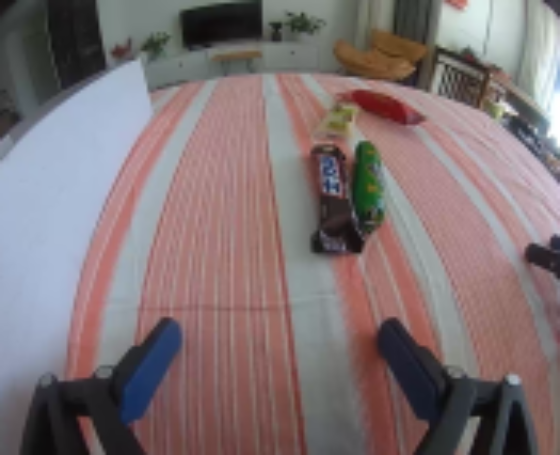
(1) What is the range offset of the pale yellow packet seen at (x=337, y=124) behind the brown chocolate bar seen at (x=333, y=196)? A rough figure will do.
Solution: roughly 9cm
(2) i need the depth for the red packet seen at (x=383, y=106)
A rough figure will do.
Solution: roughly 27cm
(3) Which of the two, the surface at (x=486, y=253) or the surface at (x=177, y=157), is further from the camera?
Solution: the surface at (x=177, y=157)
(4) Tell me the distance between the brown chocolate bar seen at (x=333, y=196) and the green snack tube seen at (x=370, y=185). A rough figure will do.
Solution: roughly 3cm
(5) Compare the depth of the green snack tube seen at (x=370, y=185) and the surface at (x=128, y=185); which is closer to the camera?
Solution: the green snack tube seen at (x=370, y=185)
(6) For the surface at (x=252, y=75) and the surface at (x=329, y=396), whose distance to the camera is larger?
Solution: the surface at (x=252, y=75)
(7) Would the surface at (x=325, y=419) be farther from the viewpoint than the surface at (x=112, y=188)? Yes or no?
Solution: no
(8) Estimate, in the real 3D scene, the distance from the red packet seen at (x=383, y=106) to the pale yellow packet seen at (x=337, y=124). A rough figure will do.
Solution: roughly 10cm
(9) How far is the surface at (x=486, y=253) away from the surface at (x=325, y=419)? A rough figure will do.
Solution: roughly 17cm
